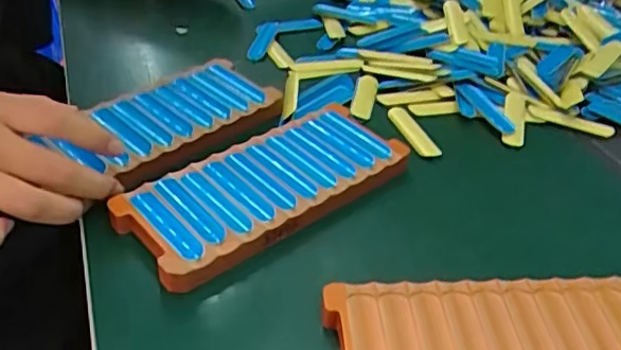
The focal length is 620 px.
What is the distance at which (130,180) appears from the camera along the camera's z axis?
38.3cm

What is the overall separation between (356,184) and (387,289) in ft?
0.292

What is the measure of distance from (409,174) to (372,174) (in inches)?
1.37

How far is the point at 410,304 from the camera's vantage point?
0.304m

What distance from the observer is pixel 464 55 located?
53.4 centimetres

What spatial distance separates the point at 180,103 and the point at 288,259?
0.151 metres

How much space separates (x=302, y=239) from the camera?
0.361m

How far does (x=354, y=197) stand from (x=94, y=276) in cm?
15.7

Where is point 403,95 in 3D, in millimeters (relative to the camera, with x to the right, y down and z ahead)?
(73, -62, 488)

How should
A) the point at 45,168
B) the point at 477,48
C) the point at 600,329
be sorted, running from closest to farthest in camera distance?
the point at 600,329 < the point at 45,168 < the point at 477,48

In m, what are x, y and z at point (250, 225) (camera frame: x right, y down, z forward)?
(-0.033, 0.028, 0.343)

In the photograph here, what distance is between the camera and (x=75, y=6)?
2.468 ft

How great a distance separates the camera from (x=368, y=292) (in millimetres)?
308

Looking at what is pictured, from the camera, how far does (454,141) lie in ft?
1.452

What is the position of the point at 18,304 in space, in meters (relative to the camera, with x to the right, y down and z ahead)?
(-0.226, 0.101, 0.482)

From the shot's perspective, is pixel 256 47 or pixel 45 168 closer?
pixel 45 168

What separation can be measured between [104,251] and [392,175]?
7.19 inches

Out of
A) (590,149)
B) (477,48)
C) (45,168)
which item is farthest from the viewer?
(477,48)

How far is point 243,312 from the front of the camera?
34.4 cm

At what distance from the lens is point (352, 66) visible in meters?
0.519

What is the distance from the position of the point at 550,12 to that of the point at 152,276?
0.467 metres

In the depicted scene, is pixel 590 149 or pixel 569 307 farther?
pixel 590 149

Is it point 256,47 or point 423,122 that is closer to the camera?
point 423,122
